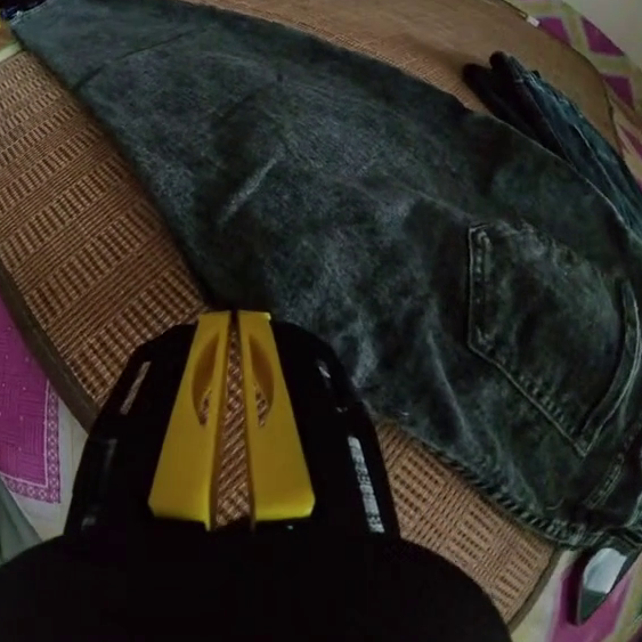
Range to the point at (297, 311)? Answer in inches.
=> 8.5
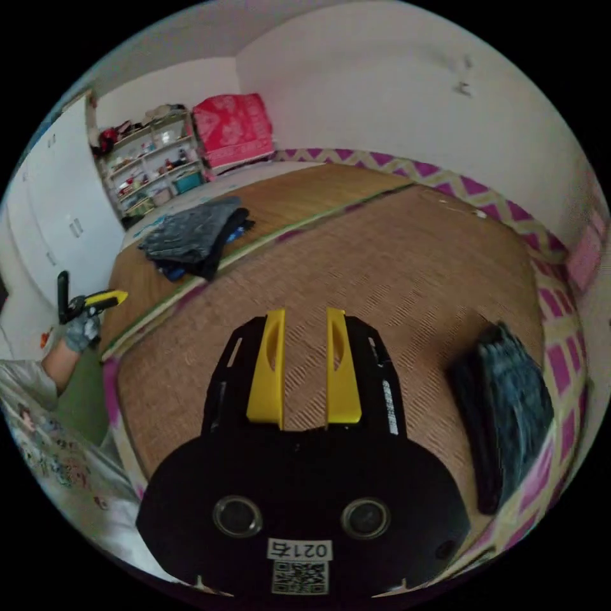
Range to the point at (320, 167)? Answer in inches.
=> 62.2
